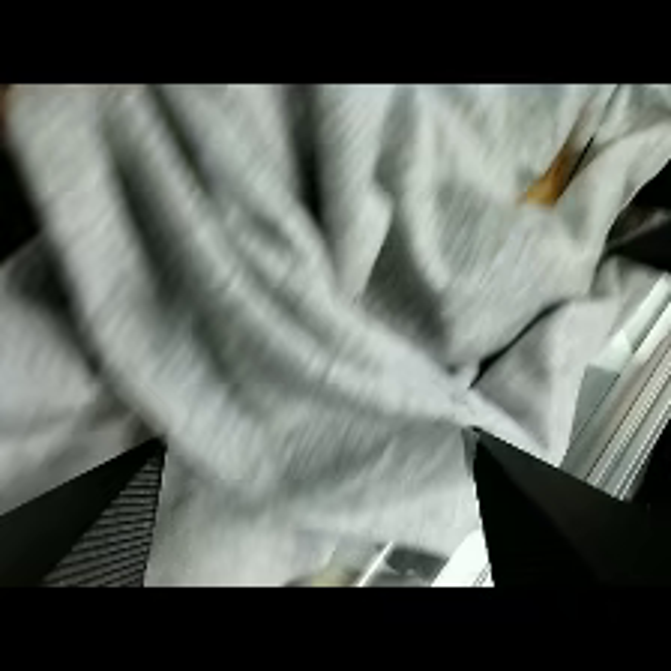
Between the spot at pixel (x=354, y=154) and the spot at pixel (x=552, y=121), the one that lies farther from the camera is the spot at pixel (x=552, y=121).
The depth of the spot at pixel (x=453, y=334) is 26.4cm.
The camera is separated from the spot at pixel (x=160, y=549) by 20.6cm.
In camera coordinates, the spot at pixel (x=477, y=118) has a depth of 24.8cm.
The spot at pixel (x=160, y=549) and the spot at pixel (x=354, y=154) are 12.6cm apart.
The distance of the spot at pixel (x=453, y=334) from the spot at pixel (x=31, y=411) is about 15.4cm.
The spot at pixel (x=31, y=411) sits 16.6cm from the camera.
